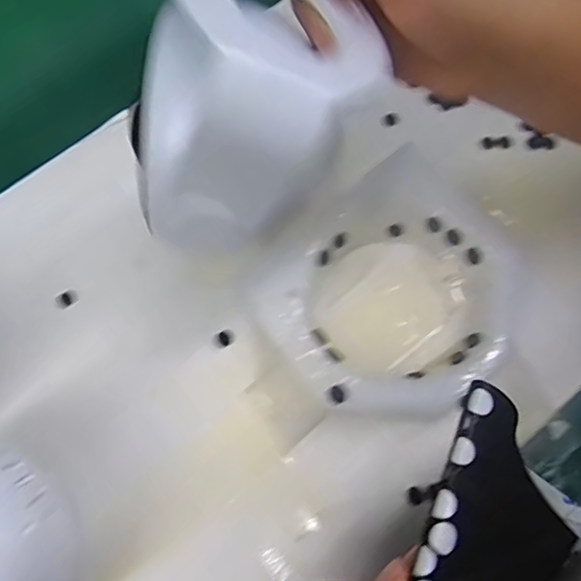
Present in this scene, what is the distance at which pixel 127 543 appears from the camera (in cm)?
33.1

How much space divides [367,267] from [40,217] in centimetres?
22.0

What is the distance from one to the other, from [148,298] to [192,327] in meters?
0.035

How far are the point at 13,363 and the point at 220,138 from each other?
0.784ft

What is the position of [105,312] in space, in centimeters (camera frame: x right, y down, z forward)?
(-12.0, 1.4, 36.3)

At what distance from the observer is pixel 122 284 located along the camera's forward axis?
0.365 metres

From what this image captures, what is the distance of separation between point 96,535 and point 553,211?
0.361m

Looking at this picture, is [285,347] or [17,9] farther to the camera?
[17,9]

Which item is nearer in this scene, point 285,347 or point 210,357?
point 285,347

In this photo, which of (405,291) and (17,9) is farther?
(17,9)

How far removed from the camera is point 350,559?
12.41 inches

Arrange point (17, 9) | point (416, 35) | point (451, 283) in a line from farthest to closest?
point (17, 9)
point (451, 283)
point (416, 35)

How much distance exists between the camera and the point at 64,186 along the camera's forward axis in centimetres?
37.7

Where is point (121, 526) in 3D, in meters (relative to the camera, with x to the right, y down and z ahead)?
(-0.100, 0.140, 0.333)

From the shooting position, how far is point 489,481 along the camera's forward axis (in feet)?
1.013

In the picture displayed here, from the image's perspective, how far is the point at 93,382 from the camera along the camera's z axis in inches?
13.80

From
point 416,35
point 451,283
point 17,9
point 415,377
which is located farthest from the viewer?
point 17,9

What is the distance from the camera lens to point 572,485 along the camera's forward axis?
0.311 meters

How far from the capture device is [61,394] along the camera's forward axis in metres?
0.346

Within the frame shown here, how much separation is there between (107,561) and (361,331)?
0.666 feet

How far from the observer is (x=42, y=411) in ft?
1.123

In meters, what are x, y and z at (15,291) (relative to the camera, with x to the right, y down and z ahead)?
(-0.179, 0.001, 0.366)

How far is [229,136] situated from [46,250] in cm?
23.2
